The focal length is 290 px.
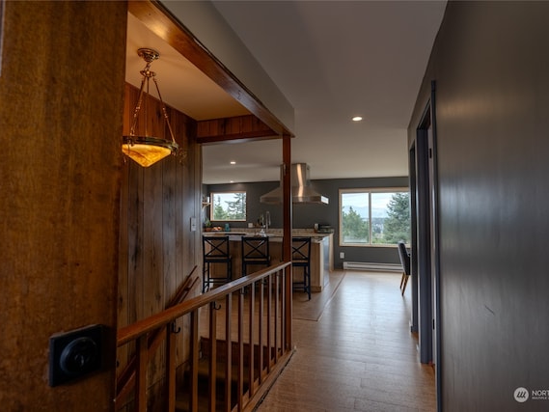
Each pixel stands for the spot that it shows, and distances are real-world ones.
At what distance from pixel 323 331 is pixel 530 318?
280 centimetres

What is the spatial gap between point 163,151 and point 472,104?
1.66 m

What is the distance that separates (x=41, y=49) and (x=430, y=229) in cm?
266

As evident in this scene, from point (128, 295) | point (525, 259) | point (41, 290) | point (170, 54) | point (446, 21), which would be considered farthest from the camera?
point (128, 295)

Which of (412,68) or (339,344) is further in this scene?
(339,344)

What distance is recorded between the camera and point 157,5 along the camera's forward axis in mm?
1032

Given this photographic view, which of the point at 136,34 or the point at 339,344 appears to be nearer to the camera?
the point at 136,34

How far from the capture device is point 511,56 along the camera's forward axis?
2.49 feet

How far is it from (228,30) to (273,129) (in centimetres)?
104

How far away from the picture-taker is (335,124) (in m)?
3.15

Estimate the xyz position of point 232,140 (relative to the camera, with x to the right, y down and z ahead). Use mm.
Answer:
(-431, -666, 2935)

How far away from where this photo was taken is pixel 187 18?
121 centimetres

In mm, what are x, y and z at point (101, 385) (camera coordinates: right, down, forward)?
(-341, 354, 574)

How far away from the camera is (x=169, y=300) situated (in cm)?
261

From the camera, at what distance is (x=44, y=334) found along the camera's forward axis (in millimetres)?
491

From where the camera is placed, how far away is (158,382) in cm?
249

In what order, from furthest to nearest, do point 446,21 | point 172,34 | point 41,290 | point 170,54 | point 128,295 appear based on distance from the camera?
point 128,295 → point 170,54 → point 446,21 → point 172,34 → point 41,290

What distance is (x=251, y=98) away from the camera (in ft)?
6.09

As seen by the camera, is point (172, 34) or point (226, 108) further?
point (226, 108)

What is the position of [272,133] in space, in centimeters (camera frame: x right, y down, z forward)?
(-2, -69, 274)

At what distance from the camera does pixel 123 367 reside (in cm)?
217

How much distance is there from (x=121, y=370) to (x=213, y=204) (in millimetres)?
6685

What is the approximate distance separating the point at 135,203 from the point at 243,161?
10.3ft
